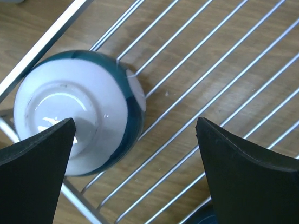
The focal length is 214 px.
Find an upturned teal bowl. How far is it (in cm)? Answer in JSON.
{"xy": [79, 110], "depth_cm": 15.0}
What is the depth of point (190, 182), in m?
0.255
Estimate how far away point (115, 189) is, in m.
0.264
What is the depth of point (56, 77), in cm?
15.5
